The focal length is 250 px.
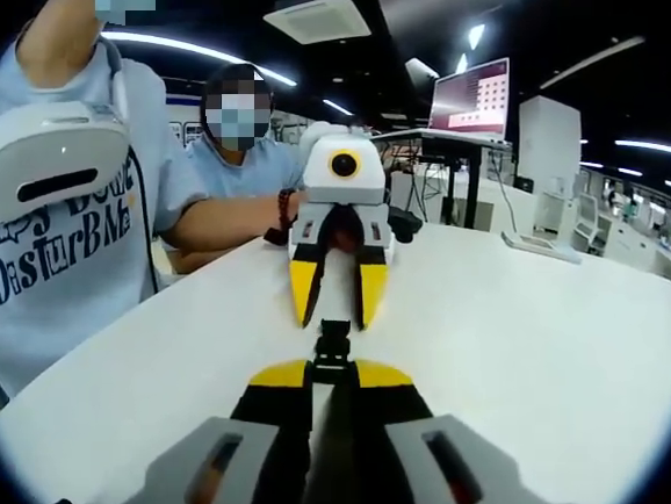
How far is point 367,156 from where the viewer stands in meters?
0.218

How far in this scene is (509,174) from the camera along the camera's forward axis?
3.839m

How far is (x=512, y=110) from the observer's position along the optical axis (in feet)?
1.243

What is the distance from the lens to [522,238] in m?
0.334

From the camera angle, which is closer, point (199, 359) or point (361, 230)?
point (199, 359)

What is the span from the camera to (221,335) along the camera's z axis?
0.157 m

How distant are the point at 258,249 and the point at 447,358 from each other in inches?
10.32

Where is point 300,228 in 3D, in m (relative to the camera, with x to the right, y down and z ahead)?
(-0.031, -0.021, 0.215)

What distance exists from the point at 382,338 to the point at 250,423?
116mm

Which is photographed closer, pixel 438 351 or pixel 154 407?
pixel 154 407

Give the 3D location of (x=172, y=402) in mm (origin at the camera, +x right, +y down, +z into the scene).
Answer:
(-92, 85, 96)

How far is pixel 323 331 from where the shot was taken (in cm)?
15.5

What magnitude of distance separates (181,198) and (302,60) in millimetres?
4184

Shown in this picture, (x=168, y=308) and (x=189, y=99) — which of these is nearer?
(x=168, y=308)

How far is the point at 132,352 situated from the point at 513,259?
0.440m

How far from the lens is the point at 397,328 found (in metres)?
0.170

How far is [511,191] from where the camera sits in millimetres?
1398
